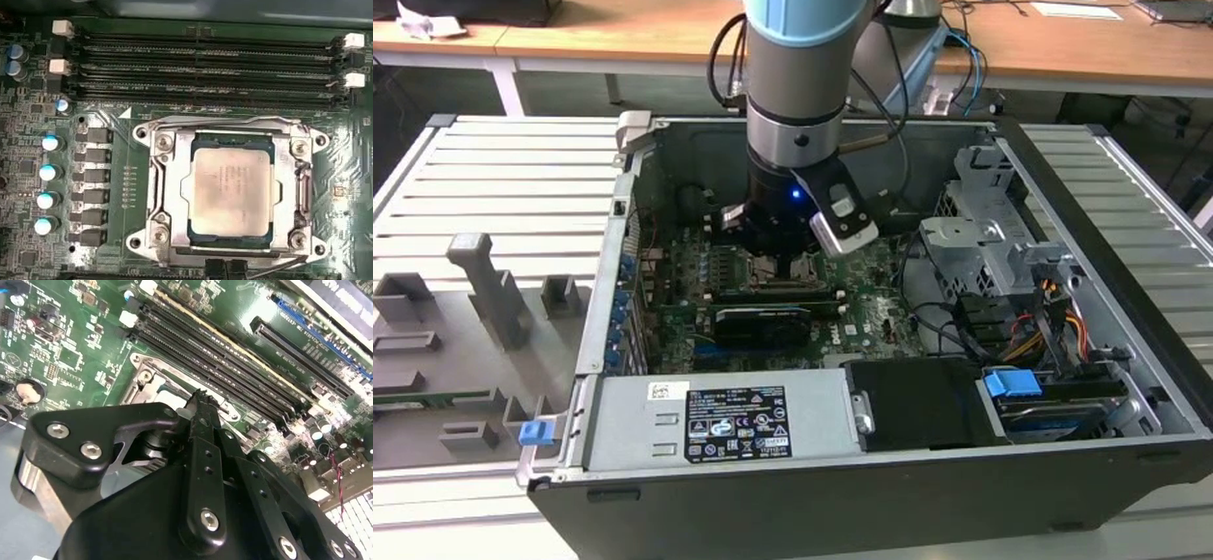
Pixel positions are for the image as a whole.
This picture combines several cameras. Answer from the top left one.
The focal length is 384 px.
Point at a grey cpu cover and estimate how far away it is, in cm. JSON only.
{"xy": [167, 183], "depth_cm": 19.2}
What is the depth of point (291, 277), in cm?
19.2
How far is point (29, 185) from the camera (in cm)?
19.6
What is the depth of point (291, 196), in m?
0.191
